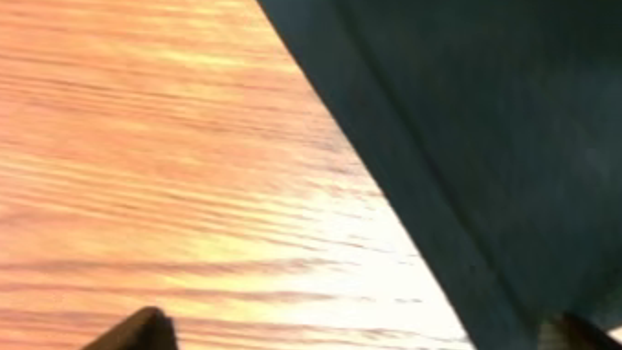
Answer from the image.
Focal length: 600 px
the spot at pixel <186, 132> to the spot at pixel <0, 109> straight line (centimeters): 6.4
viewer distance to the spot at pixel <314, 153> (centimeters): 16.5
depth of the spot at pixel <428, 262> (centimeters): 16.8
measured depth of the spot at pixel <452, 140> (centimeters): 15.1
